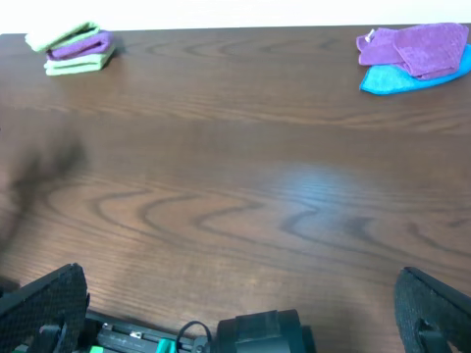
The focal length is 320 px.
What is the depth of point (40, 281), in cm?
7.8
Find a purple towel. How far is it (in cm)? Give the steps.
Position in the image: (94, 44)
Opposite edges: (51, 59), (111, 38)
Apparent size = √((111 - 51)² + (59 - 38)²) = 64 px
Actual size ≈ 16.0 cm
Depth = focal length × actual size / apparent size = 320 × 16.0 / 64 = 80.0 cm
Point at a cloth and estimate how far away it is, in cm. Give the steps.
Position in the image: (89, 63)
Opposite edges: (46, 71), (109, 56)
Apparent size = √((109 - 46)² + (71 - 56)²) = 65 px
Actual size ≈ 17.3 cm
Depth = focal length × actual size / apparent size = 320 × 17.3 / 65 = 85.2 cm
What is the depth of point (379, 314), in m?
0.38
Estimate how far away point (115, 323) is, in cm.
41.2
